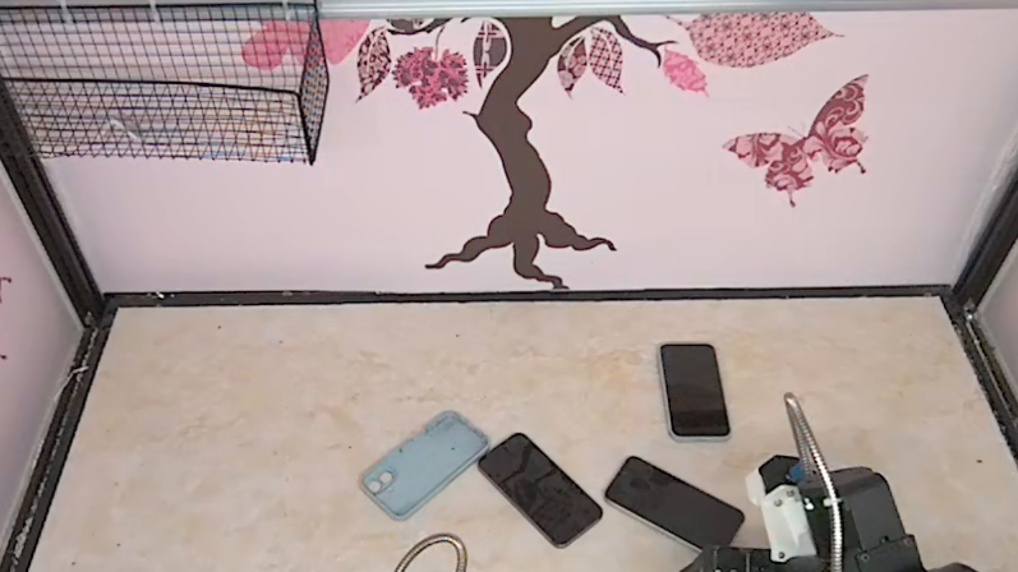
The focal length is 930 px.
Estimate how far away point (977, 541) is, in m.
1.01
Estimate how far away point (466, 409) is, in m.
1.12
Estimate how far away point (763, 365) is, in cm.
116.6
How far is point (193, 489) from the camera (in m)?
1.05
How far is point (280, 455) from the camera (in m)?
1.08
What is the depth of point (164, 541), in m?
1.00
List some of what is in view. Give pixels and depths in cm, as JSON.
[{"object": "pink phone case", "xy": [694, 402], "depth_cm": 114.0}, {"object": "black phone", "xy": [682, 510], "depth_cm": 103.6}, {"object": "black phone purple edge", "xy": [558, 519], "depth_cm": 100.1}]
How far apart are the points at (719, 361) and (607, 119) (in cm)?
32.9
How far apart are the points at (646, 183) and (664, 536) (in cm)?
45.5
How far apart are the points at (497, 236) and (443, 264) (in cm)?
8.3
